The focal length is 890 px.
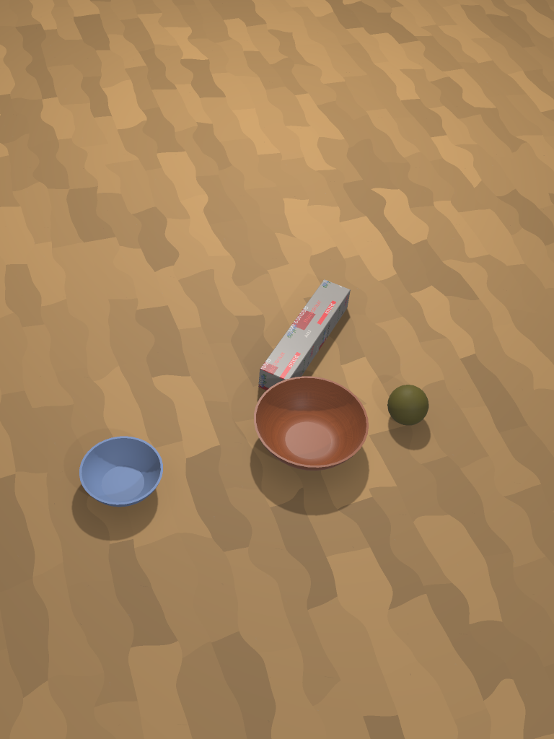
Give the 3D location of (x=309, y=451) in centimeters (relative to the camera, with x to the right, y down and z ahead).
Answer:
(4.3, 11.1, 119.8)

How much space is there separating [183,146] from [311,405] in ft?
2.150

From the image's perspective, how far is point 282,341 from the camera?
1279 millimetres

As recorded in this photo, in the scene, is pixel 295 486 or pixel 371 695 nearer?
pixel 371 695

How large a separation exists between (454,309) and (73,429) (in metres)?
0.619

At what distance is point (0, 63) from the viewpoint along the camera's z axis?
179.3 cm

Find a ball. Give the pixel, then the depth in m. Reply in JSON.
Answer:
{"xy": [407, 405], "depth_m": 1.204}

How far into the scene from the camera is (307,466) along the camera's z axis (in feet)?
3.697

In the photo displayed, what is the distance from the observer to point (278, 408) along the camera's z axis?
1.223 metres

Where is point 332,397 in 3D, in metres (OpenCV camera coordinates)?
(0.078, 0.039, 1.230)

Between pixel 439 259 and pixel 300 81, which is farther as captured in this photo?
pixel 300 81

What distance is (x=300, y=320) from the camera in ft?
4.298

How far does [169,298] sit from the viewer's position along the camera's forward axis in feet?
4.526

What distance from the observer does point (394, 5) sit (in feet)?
6.786

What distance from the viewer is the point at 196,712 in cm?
96.2

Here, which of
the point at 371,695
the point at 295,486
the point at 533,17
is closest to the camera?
the point at 371,695

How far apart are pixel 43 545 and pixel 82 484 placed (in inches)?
3.38

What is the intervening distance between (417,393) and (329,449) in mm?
143
